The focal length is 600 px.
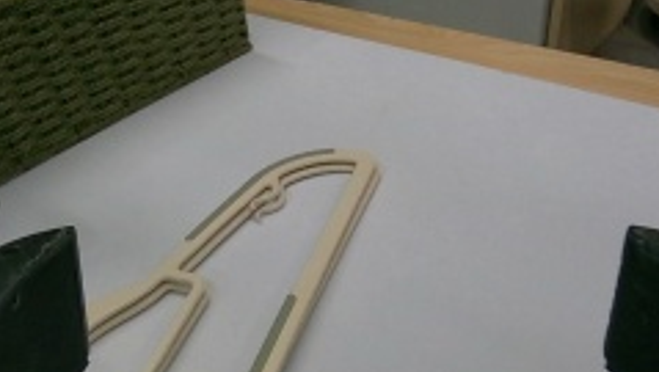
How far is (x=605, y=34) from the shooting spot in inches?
71.09

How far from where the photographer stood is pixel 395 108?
45.4 cm

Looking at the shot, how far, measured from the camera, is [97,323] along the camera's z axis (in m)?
0.296

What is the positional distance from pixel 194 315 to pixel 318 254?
2.88 inches

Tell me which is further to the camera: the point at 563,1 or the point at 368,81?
the point at 563,1

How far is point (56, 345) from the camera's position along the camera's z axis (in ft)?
0.257

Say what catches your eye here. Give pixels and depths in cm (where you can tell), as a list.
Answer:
- hanger [164, 290]
- basket [51, 9]: 40.8 cm

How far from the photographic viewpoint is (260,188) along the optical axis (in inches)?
14.94

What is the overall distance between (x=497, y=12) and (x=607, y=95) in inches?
45.73

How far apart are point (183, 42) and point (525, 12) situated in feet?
4.002

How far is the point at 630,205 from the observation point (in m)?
0.344

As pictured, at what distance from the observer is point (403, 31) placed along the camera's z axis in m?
0.608

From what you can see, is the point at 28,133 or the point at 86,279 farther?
the point at 28,133

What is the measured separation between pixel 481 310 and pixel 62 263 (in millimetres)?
243

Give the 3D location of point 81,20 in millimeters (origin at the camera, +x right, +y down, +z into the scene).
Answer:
(-180, -120, 428)

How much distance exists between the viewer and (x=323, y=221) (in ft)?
1.168

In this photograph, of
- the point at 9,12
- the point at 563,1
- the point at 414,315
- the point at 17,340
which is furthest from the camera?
the point at 563,1

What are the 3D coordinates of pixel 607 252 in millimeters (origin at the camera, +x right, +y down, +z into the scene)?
(143, 34, 316)
